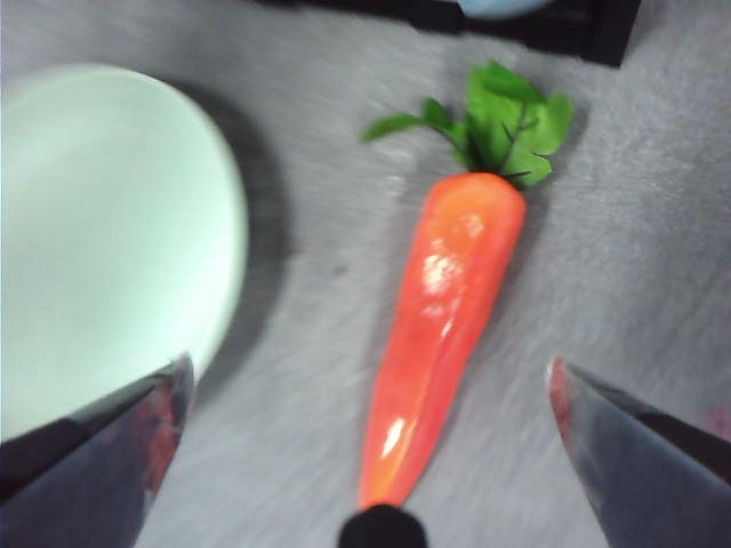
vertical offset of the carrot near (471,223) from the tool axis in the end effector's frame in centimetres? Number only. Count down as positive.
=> -2.1
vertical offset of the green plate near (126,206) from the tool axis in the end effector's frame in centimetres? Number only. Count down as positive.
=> -0.9
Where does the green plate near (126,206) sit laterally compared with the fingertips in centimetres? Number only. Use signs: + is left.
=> 12.5
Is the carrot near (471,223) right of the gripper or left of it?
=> right
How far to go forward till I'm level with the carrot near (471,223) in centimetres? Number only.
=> 6.7
